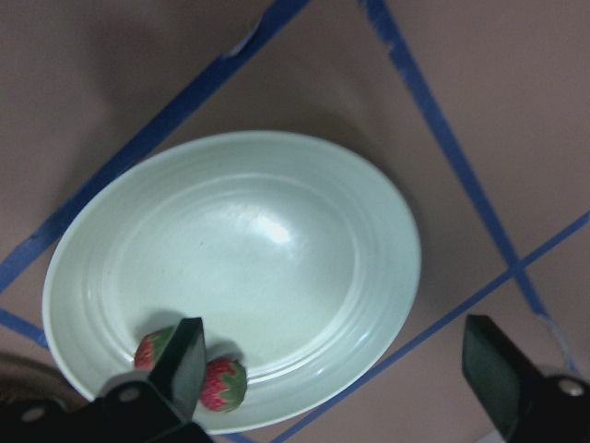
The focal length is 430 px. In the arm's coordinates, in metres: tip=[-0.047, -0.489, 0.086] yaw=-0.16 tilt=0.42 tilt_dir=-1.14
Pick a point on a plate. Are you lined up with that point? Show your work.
Plate: at (273, 235)
Spot straight below the gripper: (288, 216)
Offset right in the image ≈ -0.008 m
Offset up in the image ≈ -0.010 m
Image right, in the arm's axes = (cos(yaw), sin(yaw)) = (cos(-0.16), sin(-0.16)) = (0.987, -0.159)
Image up, in the arm's axes = (-sin(yaw), cos(yaw)) = (0.159, 0.987)
Move = offset right × image right + offset up × image up = -0.008 × (0.987, -0.159) + (-0.010) × (0.159, 0.987) = (-0.009, -0.009) m
New position = tip + move = (-0.047, -0.489) + (-0.009, -0.009) = (-0.056, -0.498) m
Length of the move = √((-0.009)² + (-0.009)²) = 0.013 m
Lined up (within 0.02 m)? 0.013 < 0.02, so yes
